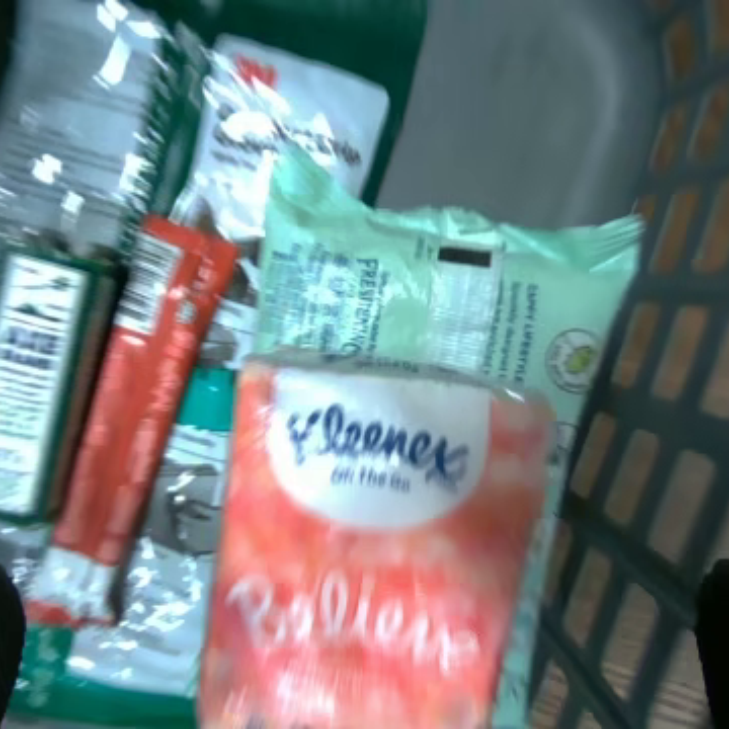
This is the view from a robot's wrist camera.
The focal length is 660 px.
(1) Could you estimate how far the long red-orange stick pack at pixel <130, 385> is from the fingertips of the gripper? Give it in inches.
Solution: 6.0
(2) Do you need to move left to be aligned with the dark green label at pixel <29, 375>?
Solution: yes
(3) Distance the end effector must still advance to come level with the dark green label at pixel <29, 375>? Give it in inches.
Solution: 4.5
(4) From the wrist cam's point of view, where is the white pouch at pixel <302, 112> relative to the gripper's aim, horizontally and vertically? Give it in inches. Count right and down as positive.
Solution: -0.8, -2.0
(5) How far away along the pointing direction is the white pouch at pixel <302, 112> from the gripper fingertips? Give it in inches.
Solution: 6.6
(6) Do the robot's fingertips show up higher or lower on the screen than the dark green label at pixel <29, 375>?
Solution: lower
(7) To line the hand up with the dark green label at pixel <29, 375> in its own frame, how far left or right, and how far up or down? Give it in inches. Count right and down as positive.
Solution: -4.2, 0.9
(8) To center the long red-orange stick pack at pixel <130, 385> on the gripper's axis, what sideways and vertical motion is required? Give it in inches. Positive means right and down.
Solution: -3.1, 1.3
